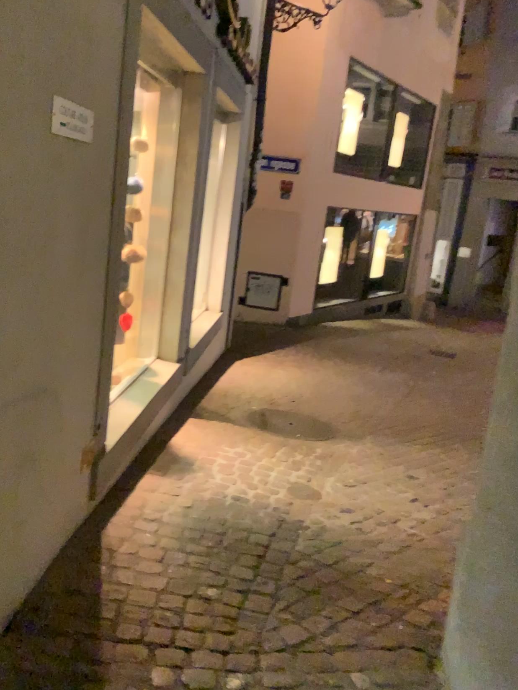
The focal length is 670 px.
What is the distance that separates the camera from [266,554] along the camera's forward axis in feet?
9.31

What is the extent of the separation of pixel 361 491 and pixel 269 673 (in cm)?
167

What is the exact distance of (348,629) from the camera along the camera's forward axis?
7.66 ft

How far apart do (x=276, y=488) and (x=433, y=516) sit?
810 millimetres

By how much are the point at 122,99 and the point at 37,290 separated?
0.95 meters

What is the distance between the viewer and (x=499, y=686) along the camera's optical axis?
1.73 m

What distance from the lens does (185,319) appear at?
182 inches

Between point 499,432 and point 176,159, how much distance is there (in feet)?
10.0

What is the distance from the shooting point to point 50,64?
5.73 ft

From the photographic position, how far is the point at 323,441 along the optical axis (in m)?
4.51

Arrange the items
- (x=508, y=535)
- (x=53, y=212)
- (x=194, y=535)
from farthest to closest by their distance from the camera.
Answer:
1. (x=194, y=535)
2. (x=53, y=212)
3. (x=508, y=535)

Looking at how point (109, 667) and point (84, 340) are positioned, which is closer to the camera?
point (109, 667)

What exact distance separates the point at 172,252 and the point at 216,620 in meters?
2.69

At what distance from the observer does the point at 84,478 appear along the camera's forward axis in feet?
9.03

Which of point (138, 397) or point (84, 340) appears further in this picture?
point (138, 397)

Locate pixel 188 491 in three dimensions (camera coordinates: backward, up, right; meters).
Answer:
(-3.34, -0.73, -0.35)

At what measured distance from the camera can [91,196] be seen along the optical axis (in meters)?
2.31

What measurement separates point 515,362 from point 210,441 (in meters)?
2.58

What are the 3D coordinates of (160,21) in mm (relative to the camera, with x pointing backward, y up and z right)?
(-2924, 1451, -442)

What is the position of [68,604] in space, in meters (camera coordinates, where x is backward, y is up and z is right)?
(-2.26, -0.87, -0.64)

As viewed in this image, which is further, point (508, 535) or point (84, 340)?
point (84, 340)

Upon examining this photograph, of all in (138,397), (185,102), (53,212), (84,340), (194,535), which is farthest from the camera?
(185,102)

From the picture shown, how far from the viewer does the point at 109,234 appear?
102 inches
